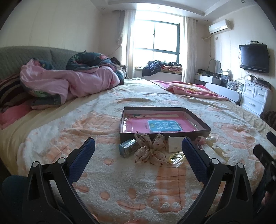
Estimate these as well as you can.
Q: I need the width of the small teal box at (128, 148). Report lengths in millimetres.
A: That'd be about 51 mm.
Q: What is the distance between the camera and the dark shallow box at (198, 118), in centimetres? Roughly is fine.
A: Roughly 38 cm.
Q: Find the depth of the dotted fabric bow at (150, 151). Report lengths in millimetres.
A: The camera is 233 mm from the dotted fabric bow at (150, 151).
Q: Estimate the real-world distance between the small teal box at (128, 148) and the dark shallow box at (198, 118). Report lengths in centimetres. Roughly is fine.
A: About 31 cm, straight-line.
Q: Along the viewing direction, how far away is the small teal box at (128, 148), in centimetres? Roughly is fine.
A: The small teal box at (128, 148) sits about 23 cm away.
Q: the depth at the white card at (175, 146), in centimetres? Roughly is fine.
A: Close to 26 cm.
